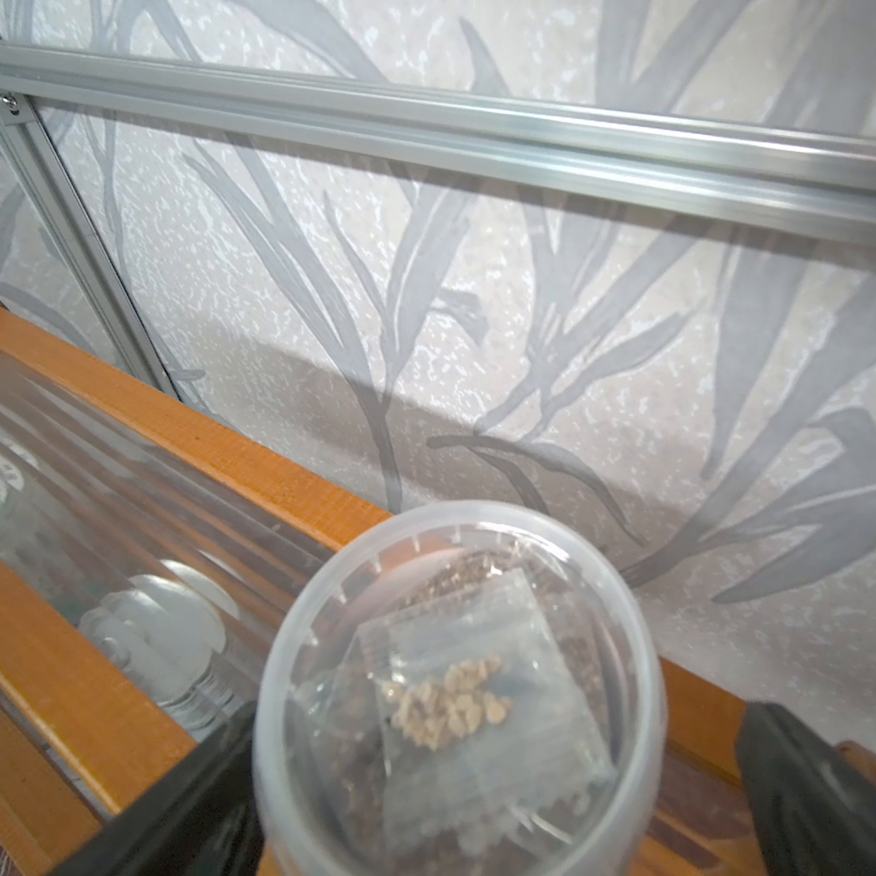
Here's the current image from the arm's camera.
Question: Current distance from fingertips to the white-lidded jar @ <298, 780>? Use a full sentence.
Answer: Measured from the fingertips, the white-lidded jar @ <298, 780> is 3.8 centimetres away.

